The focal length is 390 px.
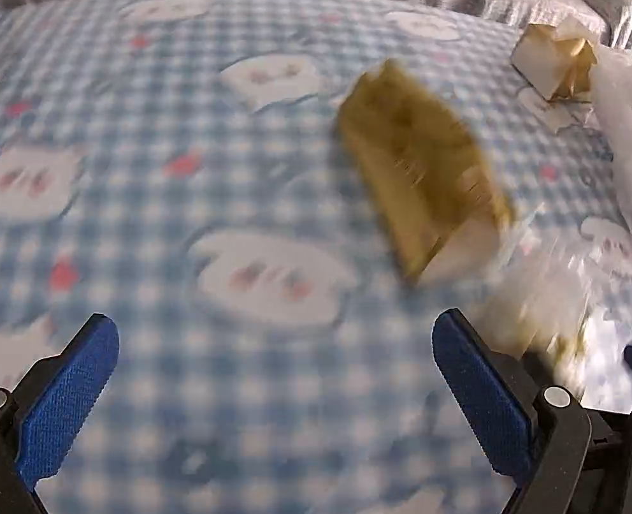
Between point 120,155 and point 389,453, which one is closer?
point 389,453

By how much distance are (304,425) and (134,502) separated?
4.05 inches

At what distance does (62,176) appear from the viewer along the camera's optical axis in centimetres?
24.3

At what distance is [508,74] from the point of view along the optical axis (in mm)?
426

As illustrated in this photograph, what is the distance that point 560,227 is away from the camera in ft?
1.014

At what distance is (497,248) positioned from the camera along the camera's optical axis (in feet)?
0.703

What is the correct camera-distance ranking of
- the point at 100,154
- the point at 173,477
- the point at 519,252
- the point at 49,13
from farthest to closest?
the point at 49,13 > the point at 519,252 > the point at 100,154 > the point at 173,477

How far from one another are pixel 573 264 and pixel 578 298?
0.068 feet

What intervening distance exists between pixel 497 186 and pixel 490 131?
0.613ft

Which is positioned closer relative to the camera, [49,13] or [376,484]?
[376,484]

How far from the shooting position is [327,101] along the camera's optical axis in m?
0.328

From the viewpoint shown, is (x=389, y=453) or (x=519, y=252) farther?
(x=519, y=252)

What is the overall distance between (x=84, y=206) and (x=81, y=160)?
0.045 meters

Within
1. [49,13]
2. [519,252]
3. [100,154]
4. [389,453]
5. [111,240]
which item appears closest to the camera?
[389,453]

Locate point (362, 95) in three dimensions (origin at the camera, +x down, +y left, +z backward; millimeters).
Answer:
(-117, -36, -270)

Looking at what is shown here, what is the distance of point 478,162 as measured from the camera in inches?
8.10

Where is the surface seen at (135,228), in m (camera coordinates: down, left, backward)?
(-0.017, 0.117, -0.236)

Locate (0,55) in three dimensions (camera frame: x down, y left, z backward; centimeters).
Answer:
(-22.4, 36.1, -29.6)

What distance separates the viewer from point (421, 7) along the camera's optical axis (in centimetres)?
47.6

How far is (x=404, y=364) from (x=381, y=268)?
0.213 ft

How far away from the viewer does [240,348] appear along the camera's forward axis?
21.5cm

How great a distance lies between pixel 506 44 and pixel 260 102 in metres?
0.417

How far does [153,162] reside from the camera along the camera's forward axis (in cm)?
26.3
